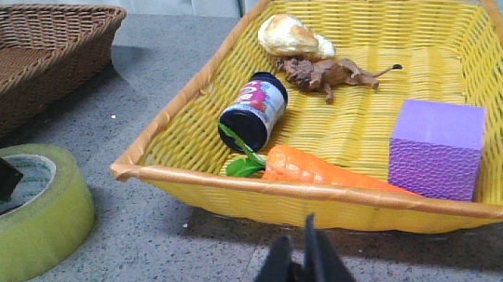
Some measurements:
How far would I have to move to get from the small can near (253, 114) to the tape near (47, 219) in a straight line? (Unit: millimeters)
Close to 175 mm.
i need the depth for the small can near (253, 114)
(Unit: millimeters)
Estimated at 398 mm.
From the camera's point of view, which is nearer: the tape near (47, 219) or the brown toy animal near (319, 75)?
The closer one is the tape.
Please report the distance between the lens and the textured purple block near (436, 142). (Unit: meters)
Close to 0.311 m.
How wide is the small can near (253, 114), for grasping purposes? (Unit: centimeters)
About 4.5 cm across.
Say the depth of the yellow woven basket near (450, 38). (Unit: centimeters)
Its depth is about 57.8 cm.
